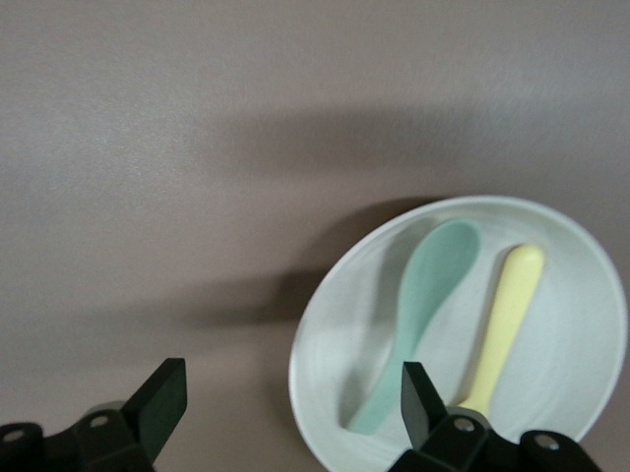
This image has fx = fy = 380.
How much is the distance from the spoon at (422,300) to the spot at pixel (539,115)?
Roughly 4.9 inches.
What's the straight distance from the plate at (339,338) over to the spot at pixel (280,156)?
Roughly 4.4 inches.
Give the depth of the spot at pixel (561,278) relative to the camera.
Roughly 9.3 inches.
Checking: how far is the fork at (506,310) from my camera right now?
Roughly 9.1 inches.
